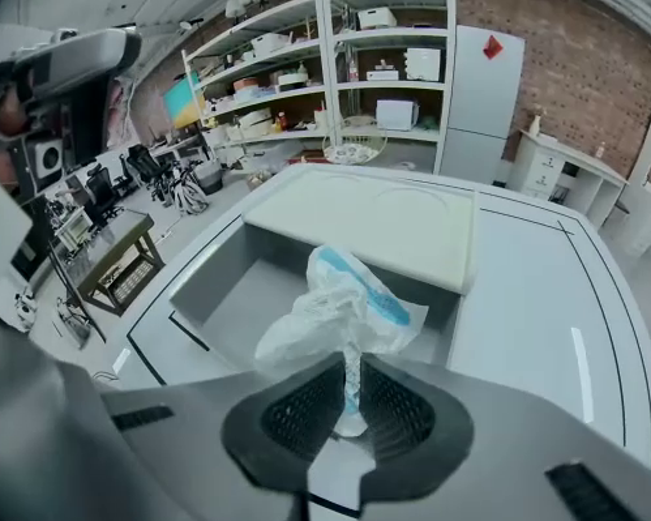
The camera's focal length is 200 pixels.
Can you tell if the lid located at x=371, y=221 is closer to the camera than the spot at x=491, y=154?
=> yes
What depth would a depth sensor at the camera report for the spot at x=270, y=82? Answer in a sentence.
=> From where the picture was taken, the spot at x=270, y=82 is about 1.87 metres away.
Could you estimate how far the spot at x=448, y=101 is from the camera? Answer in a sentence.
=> The camera sees the spot at x=448, y=101 at a depth of 1.09 metres.
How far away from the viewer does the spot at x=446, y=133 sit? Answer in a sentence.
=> The distance from the camera to the spot at x=446, y=133 is 1.32 metres.
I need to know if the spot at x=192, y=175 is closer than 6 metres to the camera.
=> yes
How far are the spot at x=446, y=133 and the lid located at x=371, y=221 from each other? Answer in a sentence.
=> The straight-line distance between the spot at x=446, y=133 and the lid located at x=371, y=221 is 1.83 metres.
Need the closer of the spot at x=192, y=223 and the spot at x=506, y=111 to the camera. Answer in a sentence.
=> Of the spot at x=192, y=223 and the spot at x=506, y=111, the shallower in depth is the spot at x=506, y=111.
